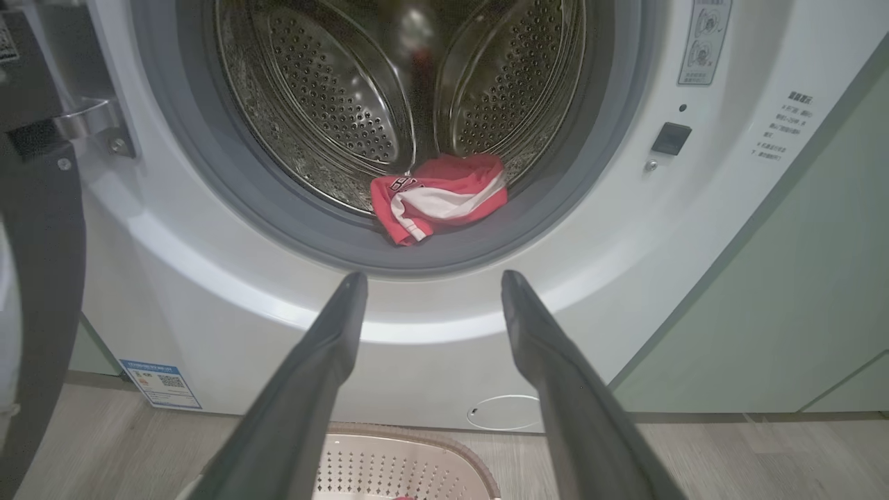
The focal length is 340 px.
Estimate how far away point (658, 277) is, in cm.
33.1
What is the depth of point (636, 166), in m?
0.277
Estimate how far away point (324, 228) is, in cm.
32.8
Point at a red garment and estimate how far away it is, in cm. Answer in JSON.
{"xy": [455, 192], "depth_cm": 36.2}
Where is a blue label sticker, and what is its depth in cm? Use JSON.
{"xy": [158, 379], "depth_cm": 43.0}
